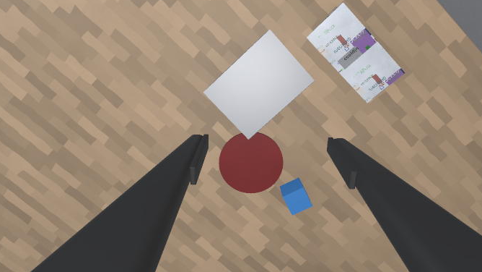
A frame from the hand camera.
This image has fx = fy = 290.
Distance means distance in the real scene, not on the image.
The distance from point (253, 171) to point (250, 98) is 5.4 in.
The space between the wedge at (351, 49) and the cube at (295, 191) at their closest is 5.5 in.
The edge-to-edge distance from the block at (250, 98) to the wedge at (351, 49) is 1.5 in.
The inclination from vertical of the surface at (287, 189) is 1 deg.
